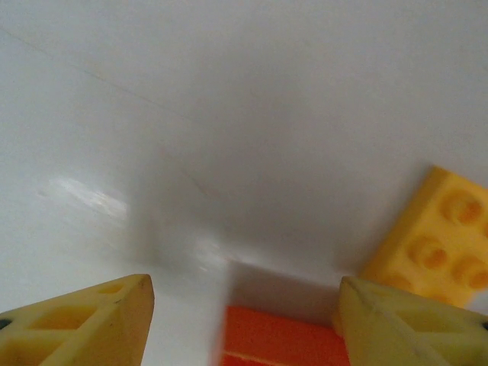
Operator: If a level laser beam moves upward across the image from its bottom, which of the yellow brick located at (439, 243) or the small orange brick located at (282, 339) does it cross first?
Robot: The small orange brick
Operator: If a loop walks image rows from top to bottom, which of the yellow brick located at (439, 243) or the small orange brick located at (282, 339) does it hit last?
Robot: The small orange brick
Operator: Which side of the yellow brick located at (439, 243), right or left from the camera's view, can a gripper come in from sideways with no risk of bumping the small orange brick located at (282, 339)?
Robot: Right
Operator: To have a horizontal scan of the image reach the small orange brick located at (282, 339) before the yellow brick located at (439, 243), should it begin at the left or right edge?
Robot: Left
